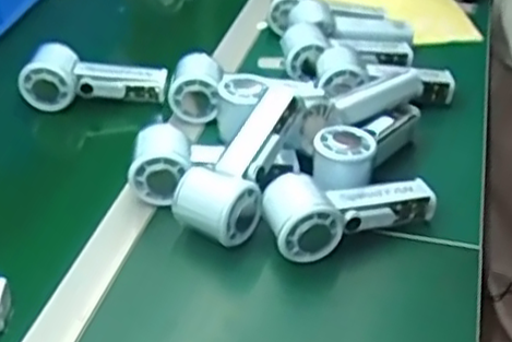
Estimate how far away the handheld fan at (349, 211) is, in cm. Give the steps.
Edges: (261, 208), (434, 214)
Physical span ≈ 15.1 cm
Span in the image = √((434 − 261)² + (214 − 208)²) = 173 px
Focal length ≈ 730 px
Distance from the camera = focal length × physical span ÷ span in the image = 730 × 15.1 ÷ 173 = 63.7 cm
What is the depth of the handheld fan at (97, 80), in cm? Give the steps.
Edges: (17, 76), (168, 76)
Physical span ≈ 16.7 cm
Span in the image = 168 − 17 = 151 px
Distance from the camera = focal length × physical span ÷ span in the image = 730 × 16.7 ÷ 151 = 80.7 cm
